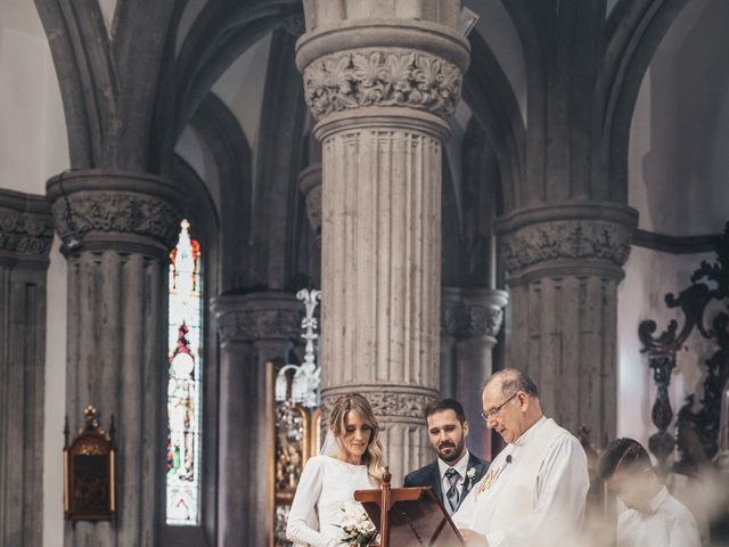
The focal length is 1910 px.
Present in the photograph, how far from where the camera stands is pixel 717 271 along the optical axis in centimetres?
1873

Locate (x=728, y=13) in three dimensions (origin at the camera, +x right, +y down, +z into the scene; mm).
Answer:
(3598, -2573, 18891)

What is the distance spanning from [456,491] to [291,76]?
12.8m

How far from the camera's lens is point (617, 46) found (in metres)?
17.7

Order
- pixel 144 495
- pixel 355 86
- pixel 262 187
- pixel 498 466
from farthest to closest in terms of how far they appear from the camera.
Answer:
pixel 262 187, pixel 144 495, pixel 355 86, pixel 498 466

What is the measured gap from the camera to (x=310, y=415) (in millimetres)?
20203

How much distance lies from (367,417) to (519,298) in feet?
27.8

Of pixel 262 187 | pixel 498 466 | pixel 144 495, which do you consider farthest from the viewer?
pixel 262 187

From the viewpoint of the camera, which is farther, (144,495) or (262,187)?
(262,187)

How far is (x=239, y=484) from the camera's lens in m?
23.0

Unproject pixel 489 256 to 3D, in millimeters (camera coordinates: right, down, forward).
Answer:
(1529, -202, 23422)

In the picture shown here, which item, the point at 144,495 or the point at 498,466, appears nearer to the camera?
the point at 498,466

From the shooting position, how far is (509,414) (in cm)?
804

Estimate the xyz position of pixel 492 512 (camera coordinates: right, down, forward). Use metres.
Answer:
(0.55, 1.02, 8.18)

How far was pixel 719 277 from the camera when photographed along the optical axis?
18.7 metres

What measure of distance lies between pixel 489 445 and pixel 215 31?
6.77 metres

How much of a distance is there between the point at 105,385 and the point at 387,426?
5.26m

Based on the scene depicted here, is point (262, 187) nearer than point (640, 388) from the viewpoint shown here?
No

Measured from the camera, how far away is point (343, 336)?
1220cm

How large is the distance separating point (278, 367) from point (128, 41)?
18.1ft

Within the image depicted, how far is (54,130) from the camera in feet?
57.5

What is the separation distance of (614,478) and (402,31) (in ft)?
17.0

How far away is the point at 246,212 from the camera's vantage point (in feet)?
76.1
